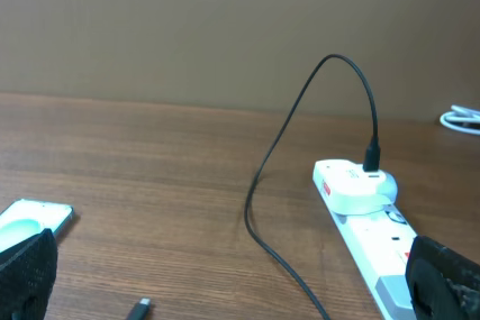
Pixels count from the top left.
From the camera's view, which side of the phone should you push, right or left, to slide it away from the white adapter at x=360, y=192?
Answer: right
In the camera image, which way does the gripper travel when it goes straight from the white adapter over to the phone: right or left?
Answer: left
